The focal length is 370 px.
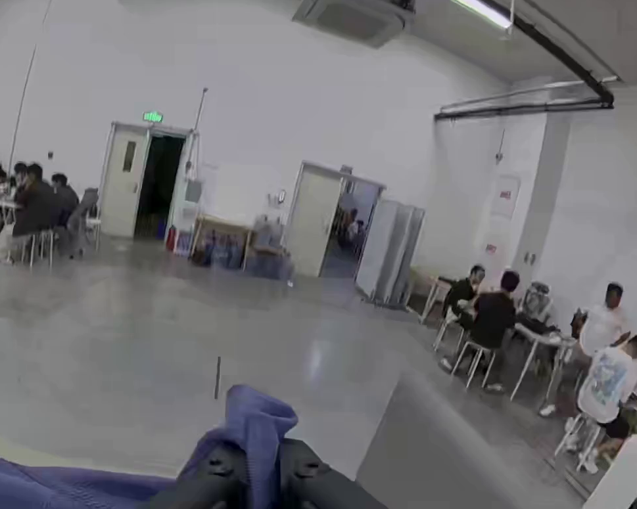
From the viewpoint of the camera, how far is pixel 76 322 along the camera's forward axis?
2.693 metres

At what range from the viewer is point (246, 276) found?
599.9 centimetres

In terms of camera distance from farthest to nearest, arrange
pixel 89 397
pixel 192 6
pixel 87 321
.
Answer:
pixel 192 6, pixel 87 321, pixel 89 397

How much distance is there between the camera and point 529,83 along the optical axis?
22.768ft

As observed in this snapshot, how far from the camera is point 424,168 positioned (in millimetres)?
7461

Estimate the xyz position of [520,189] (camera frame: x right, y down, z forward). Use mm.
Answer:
(4178, -1391, 7049)

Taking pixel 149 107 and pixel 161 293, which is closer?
pixel 161 293

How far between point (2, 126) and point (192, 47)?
12.800 feet

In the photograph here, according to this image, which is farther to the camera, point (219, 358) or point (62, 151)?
point (62, 151)

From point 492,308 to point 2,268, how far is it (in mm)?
5476

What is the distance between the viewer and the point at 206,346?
10.196 ft

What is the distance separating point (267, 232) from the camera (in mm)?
6458

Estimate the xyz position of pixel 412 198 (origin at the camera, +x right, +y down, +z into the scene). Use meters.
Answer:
(1.926, -1.147, 7.504)

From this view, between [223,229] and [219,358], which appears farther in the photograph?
[223,229]

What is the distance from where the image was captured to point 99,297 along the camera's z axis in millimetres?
3404

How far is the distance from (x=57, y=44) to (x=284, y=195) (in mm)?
5290

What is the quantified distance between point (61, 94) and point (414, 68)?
681.9cm

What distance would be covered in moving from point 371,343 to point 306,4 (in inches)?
149.92

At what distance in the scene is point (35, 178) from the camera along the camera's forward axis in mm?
3463

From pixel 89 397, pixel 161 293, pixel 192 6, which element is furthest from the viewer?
pixel 192 6

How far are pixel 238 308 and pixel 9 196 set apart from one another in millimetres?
3240

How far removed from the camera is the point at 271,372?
9.791 ft

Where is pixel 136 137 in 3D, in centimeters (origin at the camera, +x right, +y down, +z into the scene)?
(-318.5, -218.3, 599.4)
